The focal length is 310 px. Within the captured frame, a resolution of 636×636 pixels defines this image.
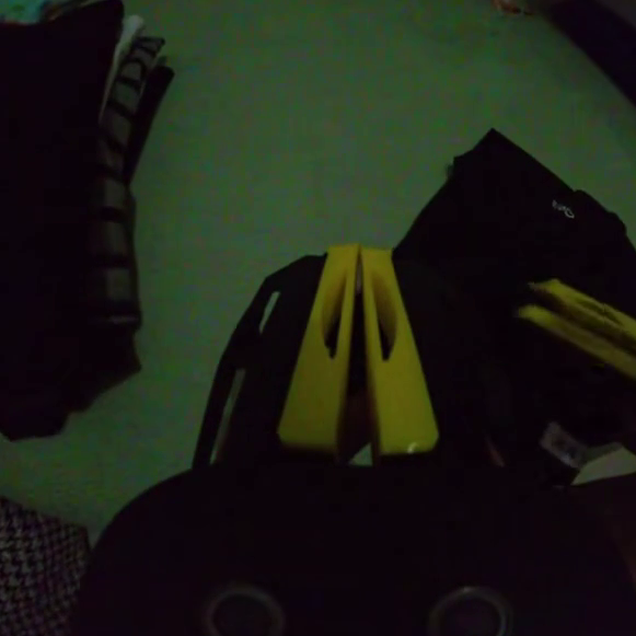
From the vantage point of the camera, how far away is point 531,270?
318mm

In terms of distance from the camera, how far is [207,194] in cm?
31.4

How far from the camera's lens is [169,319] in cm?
28.7

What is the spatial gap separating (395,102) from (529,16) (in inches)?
48.77

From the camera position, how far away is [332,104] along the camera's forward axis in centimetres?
36.4

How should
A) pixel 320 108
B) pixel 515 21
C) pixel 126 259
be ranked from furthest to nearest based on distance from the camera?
pixel 515 21 → pixel 320 108 → pixel 126 259

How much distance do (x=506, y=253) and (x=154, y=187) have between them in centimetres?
42.9

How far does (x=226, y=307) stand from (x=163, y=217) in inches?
4.91

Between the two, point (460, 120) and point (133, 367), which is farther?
point (460, 120)

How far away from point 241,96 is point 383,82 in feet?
0.75

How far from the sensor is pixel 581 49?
659mm

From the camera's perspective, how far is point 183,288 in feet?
0.96

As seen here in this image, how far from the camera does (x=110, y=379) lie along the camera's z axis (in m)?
0.27

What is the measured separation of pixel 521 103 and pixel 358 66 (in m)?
0.35

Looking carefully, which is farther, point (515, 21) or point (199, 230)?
point (515, 21)

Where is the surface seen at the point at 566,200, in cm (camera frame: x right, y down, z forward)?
(38.3, -17.0, 34.9)

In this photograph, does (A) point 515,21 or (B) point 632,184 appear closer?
(B) point 632,184

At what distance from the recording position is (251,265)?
30.4cm

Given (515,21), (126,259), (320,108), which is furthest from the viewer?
(515,21)

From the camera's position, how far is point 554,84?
18.92 inches

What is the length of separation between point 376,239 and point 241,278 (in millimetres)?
148

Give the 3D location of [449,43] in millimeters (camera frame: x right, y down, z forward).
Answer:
(280, -612, 464)

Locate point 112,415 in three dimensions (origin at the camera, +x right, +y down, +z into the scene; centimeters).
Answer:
(-20.5, 10.2, 26.7)
